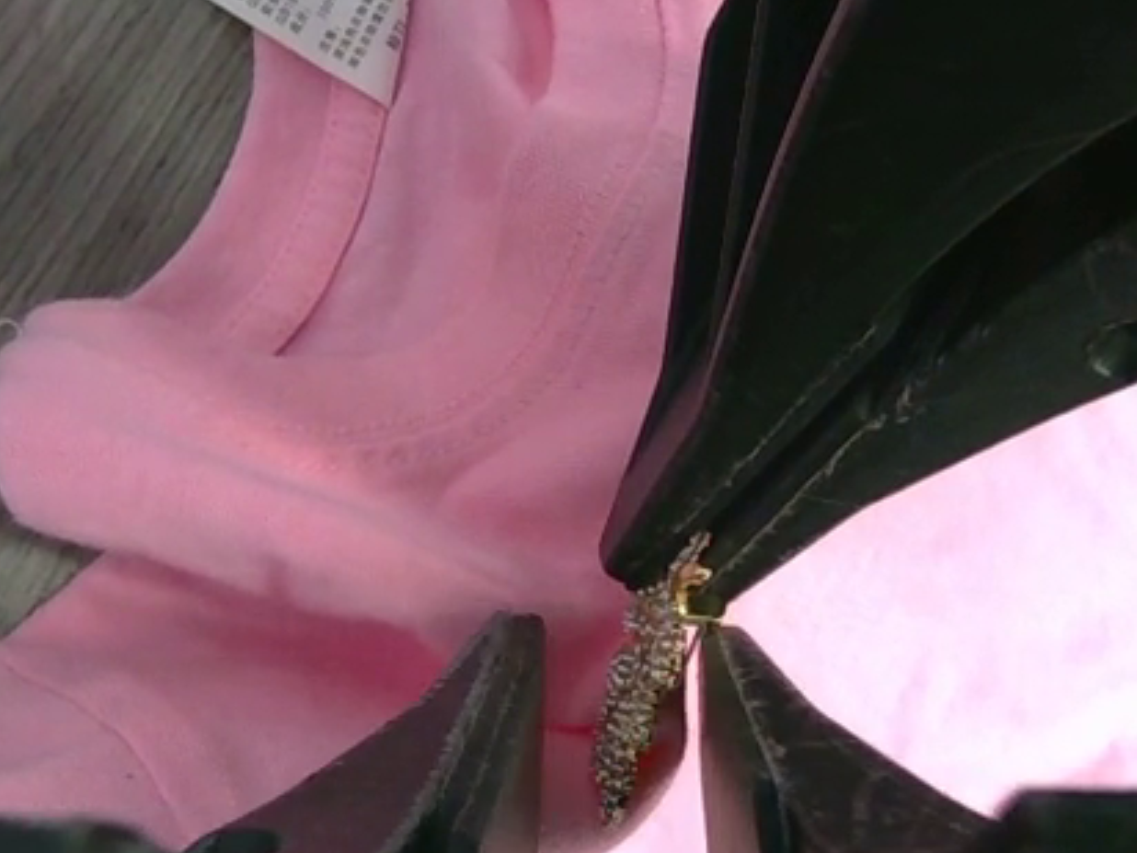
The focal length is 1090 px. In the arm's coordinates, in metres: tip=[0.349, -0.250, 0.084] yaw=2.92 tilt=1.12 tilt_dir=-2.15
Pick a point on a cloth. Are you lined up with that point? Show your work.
Cloth: at (343, 440)
Where the gripper would land if lowered vertically: (618, 641)
Offset right in the image ≈ -0.025 m
Offset up in the image ≈ 0.031 m
Image right, in the arm's axes = (cos(yaw), sin(yaw)) = (cos(2.92), sin(2.92)) = (-0.976, 0.220)
Image up, in the arm's axes = (-sin(yaw), cos(yaw)) = (-0.220, -0.976)
Move = offset right · image right + offset up · image up = -0.025 · (-0.976, 0.220) + 0.031 · (-0.220, -0.976) = (0.018, -0.036) m
New position = tip + move = (0.349, -0.250) + (0.018, -0.036) = (0.367, -0.286) m
Length of the move = √(0.018² + (-0.036)²) = 0.040 m
Lined up (within 0.02 m)? 0.040 ≥ 0.02, so no
